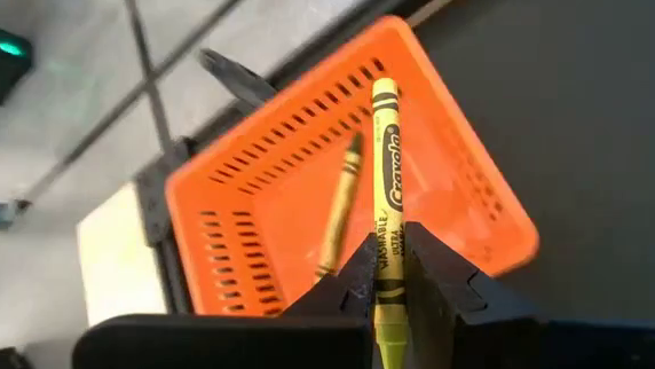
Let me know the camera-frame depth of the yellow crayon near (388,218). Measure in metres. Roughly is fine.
0.10 m
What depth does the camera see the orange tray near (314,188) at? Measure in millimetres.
224 mm
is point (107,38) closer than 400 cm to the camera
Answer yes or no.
yes
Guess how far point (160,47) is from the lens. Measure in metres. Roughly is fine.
1.71 m
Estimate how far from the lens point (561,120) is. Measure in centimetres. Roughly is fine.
17 cm
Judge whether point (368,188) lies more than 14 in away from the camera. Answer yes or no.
no
